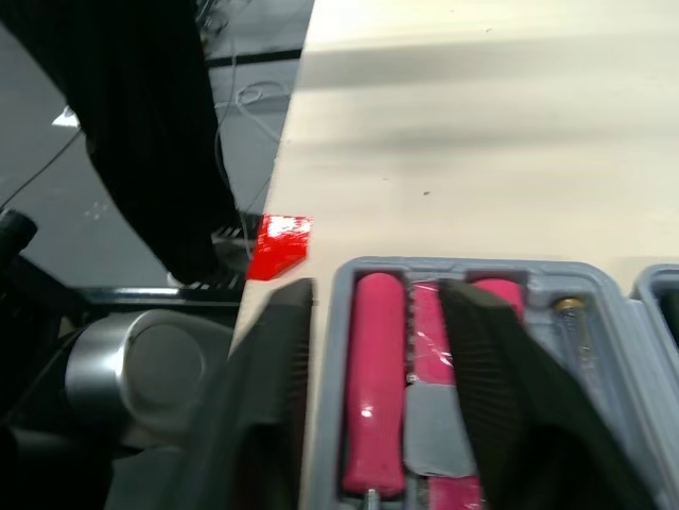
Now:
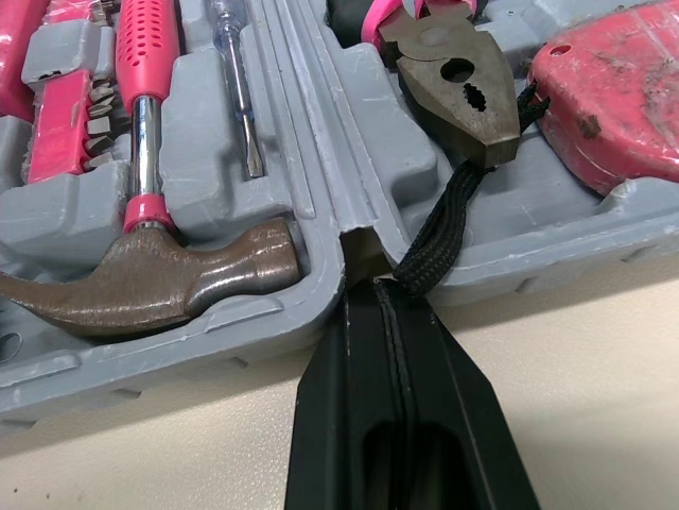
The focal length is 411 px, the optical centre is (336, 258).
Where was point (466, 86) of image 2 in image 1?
out of view
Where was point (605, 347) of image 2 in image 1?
out of view
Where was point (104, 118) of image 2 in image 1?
out of view
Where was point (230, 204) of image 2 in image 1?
out of view
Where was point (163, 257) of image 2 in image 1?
out of view
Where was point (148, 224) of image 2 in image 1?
out of view
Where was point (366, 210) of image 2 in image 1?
out of view
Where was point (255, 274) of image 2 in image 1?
out of view
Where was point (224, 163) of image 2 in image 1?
out of view
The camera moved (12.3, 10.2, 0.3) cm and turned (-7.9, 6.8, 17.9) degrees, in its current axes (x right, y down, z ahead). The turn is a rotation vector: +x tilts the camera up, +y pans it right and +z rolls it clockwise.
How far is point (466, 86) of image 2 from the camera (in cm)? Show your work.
Same point in image 1: out of view, so can't triangulate
Estimated depth ≈ 10.3 cm
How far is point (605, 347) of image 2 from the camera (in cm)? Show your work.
Same point in image 1: out of view, so can't triangulate
Estimated depth ≈ 8.2 cm
